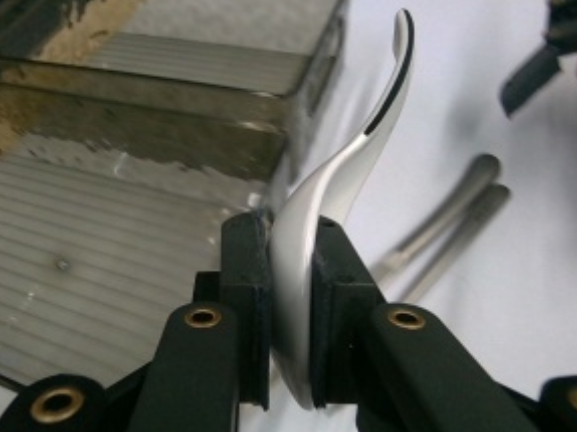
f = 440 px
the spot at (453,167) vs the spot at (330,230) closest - the spot at (330,230)
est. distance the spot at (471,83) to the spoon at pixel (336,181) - 0.283 meters
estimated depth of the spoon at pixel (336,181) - 0.121 meters
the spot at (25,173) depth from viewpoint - 0.313 meters
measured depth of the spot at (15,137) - 0.311 meters
